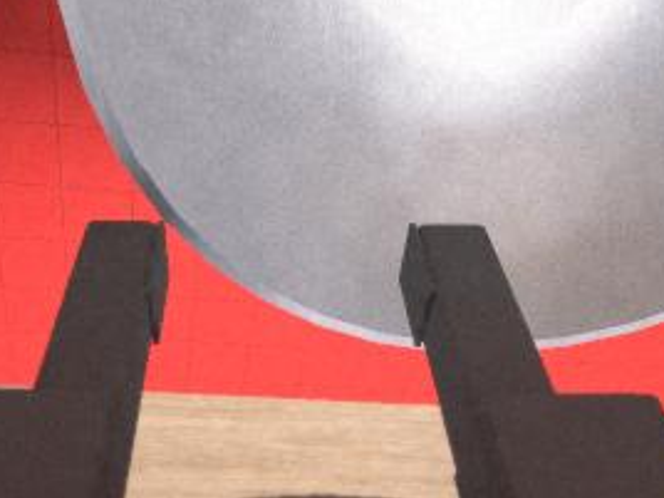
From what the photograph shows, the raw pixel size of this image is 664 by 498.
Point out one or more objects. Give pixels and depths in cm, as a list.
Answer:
- bowl [546, 3]: 16.0 cm

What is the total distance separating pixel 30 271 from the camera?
19.8cm

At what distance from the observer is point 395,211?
6.50 inches

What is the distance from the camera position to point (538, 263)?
0.546 ft

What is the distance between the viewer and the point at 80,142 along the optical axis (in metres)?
0.171
